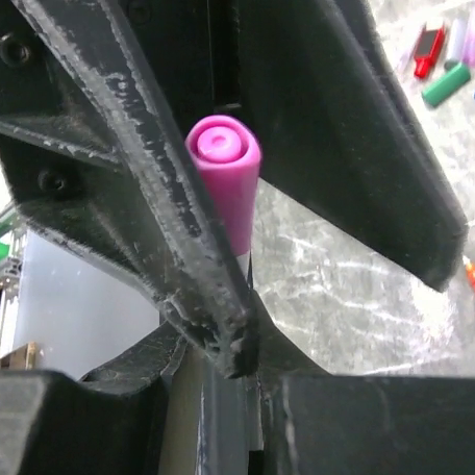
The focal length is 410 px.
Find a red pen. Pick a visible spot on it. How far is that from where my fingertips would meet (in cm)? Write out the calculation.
Where the fingertips would meet: at (223, 298), depth ~ 14.9 cm
Red pen: at (430, 44), depth ~ 28.8 cm
Ahead = object depth - fingertip depth = 28.8 - 14.9 = 13.9 cm
Right of the fingertips ~ 14.2 cm
Down from the fingertips ~ -16.3 cm
Total distance = sqrt(ahead**2 + right**2 + down**2) = sqrt(13.9**2 + 14.2**2 + (-16.3)**2) = 25.7 cm
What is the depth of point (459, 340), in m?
0.239
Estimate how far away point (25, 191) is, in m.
0.101
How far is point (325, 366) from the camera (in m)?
0.291
